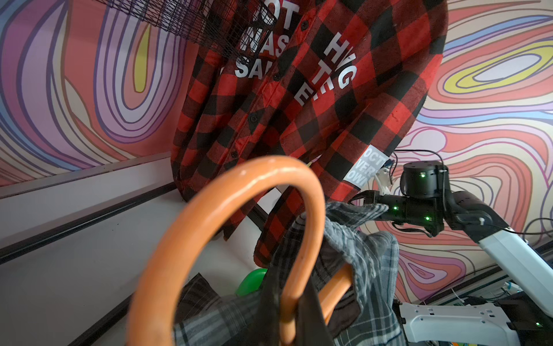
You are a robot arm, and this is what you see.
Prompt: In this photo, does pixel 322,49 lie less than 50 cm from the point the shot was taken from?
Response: yes

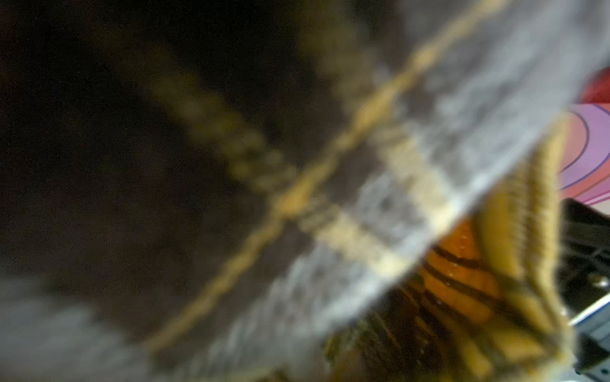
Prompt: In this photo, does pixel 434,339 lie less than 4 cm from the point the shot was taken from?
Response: no

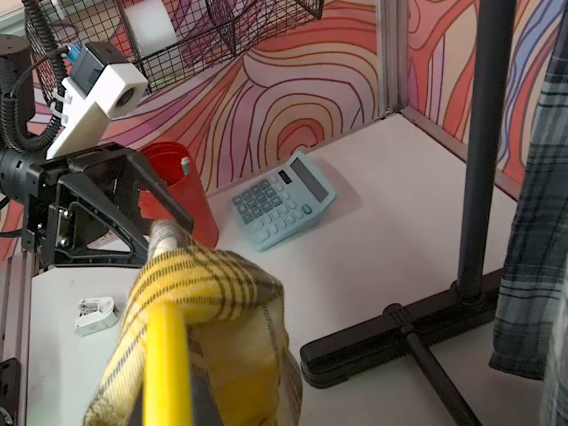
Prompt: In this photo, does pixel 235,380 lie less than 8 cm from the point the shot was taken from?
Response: no

